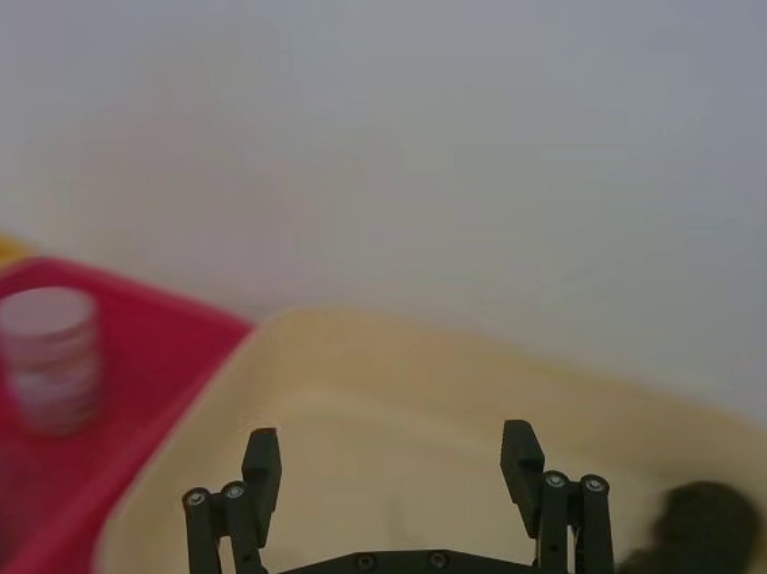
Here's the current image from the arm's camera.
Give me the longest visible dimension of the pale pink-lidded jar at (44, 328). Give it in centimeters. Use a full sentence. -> Physically, the pale pink-lidded jar at (44, 328) is about 8.8 centimetres in length.
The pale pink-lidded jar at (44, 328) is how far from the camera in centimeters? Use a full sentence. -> The distance from the camera to the pale pink-lidded jar at (44, 328) is 28.4 centimetres.
